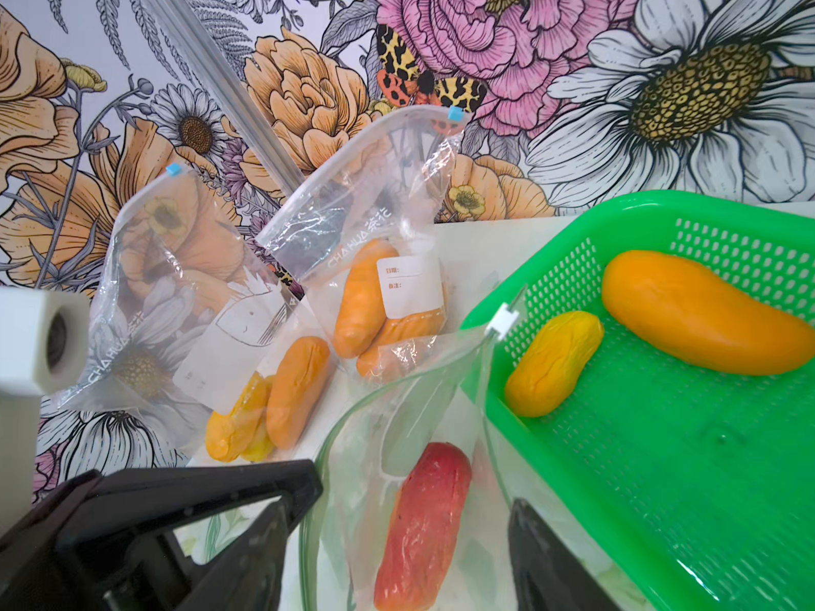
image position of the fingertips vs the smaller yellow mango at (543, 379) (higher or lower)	Lower
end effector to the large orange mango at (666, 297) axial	8.2 in
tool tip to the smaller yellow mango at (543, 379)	10.4 in
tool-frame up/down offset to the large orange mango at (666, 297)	Down: 1.1 in
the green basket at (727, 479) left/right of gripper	Right
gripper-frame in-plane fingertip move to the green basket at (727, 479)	Right: 9.7 in; down: 5.0 in
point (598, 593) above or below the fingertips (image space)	Below
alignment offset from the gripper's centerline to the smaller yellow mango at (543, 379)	Right: 5.3 in; down: 4.0 in
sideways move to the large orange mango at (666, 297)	Right: 8.9 in
